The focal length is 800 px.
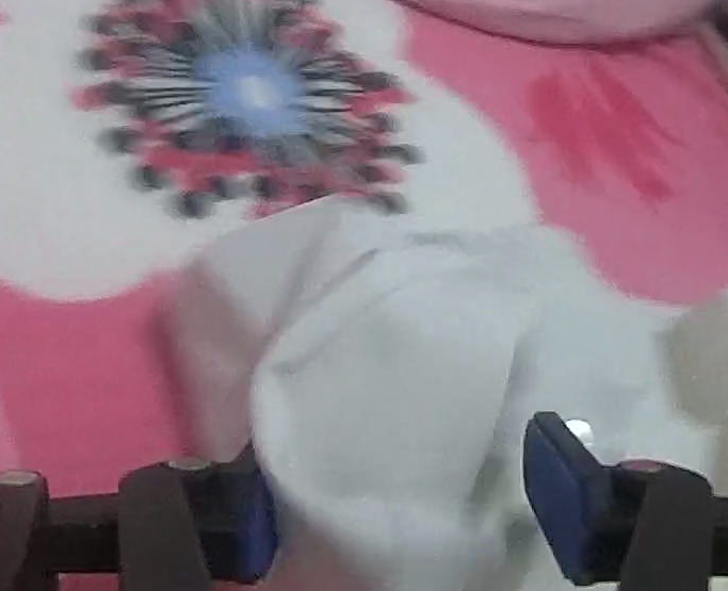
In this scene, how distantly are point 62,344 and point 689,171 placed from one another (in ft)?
1.19

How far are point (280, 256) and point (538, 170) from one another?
0.643 feet

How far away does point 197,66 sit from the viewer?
27.4 cm

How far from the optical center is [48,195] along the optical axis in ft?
0.72

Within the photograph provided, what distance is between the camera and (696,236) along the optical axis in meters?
0.40

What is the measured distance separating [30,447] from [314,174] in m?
0.14

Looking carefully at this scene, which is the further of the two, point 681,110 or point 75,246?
point 681,110

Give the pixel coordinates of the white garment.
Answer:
(408, 367)

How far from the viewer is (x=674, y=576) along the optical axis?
0.247ft

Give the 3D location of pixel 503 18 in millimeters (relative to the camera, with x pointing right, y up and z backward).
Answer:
(70, 141, -383)

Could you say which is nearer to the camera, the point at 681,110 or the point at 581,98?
the point at 581,98

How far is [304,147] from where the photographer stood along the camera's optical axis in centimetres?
28.1

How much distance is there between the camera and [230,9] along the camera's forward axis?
0.971ft

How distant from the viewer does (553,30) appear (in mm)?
403

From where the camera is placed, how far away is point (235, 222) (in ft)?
0.82

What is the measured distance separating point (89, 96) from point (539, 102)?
22.6cm

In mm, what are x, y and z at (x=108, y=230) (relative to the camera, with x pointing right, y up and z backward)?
(-75, 18, -225)

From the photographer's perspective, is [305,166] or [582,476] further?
[305,166]
